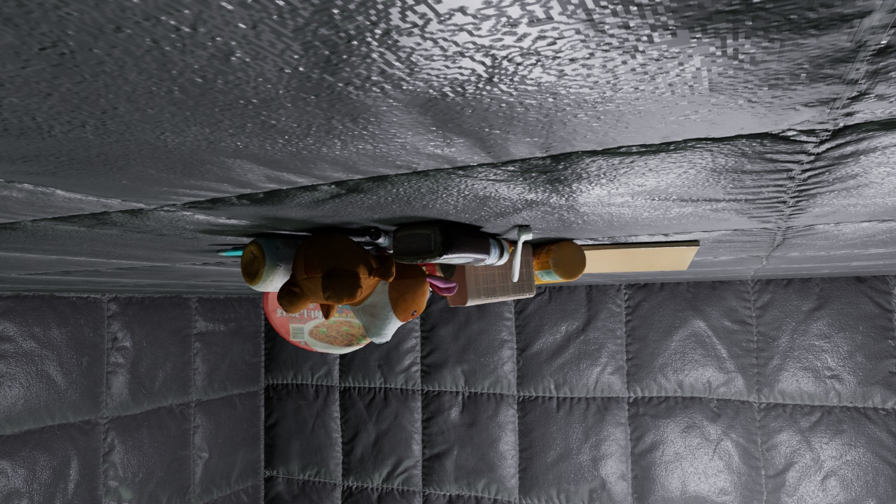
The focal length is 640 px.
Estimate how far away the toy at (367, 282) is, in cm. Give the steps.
Endpoints: (307, 237), (452, 294)
True span ~ 18.8 cm
Apparent span = sqrt((452 - 307)**2 + (294 - 237)**2) = 156 px
Depth = focal length * true span / apparent span = 640 * 18.8 / 156 = 77.1 cm
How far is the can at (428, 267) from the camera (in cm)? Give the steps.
Endpoints: (365, 246), (455, 269)
True span ~ 13.2 cm
Apparent span = sqrt((455 - 365)**2 + (269 - 246)**2) = 93 px
Depth = focal length * true span / apparent span = 640 * 13.2 / 93 = 90.8 cm
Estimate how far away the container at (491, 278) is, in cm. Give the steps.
Endpoints: (447, 298), (535, 286)
True span ~ 13.1 cm
Apparent span = sqrt((535 - 447)**2 + (298 - 286)**2) = 89 px
Depth = focal length * true span / apparent span = 640 * 13.1 / 89 = 94.2 cm
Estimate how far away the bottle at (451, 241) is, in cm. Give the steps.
Endpoints: (391, 241), (510, 246)
True span ~ 14.2 cm
Apparent span = sqrt((510 - 391)**2 + (246 - 241)**2) = 119 px
Depth = focal length * true span / apparent span = 640 * 14.2 / 119 = 76.4 cm
